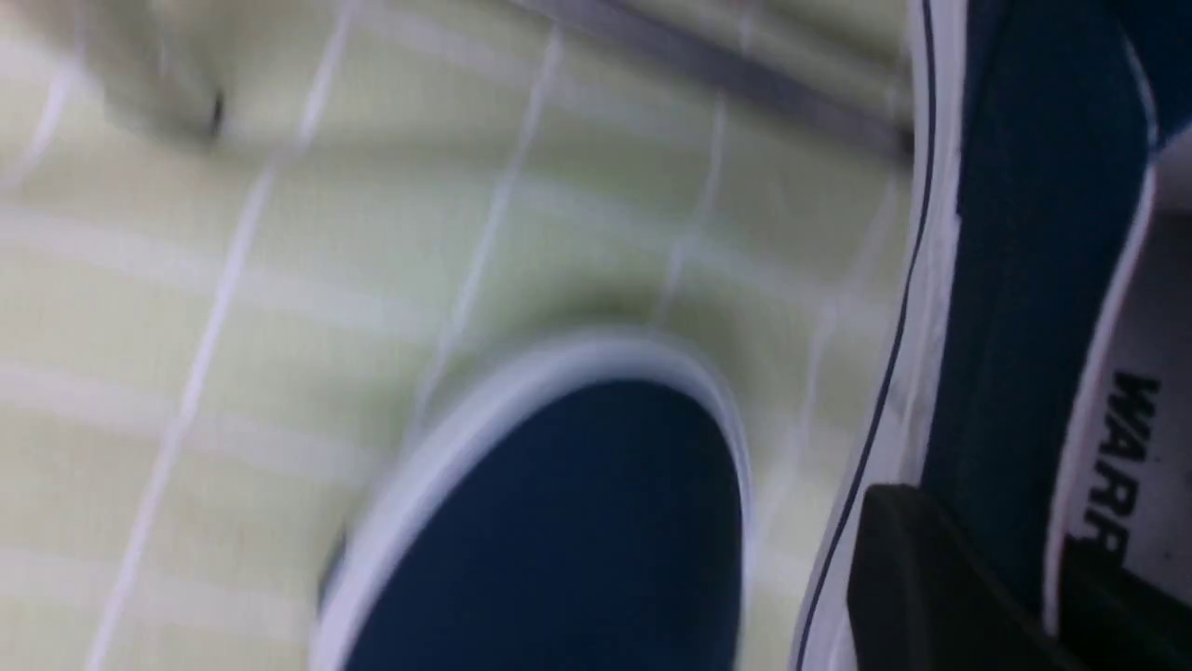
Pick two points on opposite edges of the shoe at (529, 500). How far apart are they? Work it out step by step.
Physical size ≈ 9.5 cm
Endpoints: (372, 500), (746, 500)
Size in pixels = 746 - 372 = 374 px
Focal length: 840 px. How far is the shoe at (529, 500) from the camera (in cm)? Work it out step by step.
Depth = focal length * physical size / size in pixels = 840 * 9.5 / 374 = 21.3 cm
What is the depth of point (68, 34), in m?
0.179
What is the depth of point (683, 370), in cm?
21.5
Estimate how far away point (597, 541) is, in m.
0.204
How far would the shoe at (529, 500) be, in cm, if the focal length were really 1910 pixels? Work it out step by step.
Depth = focal length * physical size / size in pixels = 1910 * 9.5 / 374 = 48.5 cm
